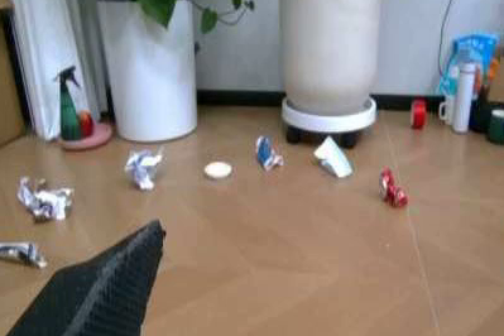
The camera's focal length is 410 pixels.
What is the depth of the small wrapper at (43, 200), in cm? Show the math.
Real size ≈ 16.0 cm
Endpoints: (18, 197), (70, 205)
Size in pixels = √((70 - 18)² + (205 - 197)²) = 53 px
Distance = focal length · real size / size in pixels = 410 · 16.0 / 53 = 123.8 cm
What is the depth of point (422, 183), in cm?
137.9
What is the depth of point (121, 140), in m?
1.70
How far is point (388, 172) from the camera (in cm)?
126.4
